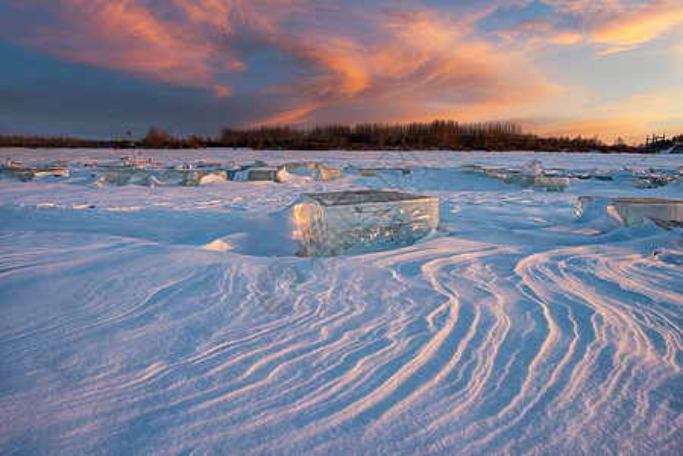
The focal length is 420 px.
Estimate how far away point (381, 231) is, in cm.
435.7
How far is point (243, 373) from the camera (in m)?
2.15
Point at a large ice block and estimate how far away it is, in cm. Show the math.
Position in the image: (363, 221)
Endpoints: (299, 225), (437, 215)
Size in pixels = sqrt((437 - 299)**2 + (225 - 215)**2) = 138 px
True size ~ 145.0 cm
Distance from the camera = focal length * true size / size in pixels = 420 * 145.0 / 138 = 441.3 cm
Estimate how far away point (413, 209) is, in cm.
448.0
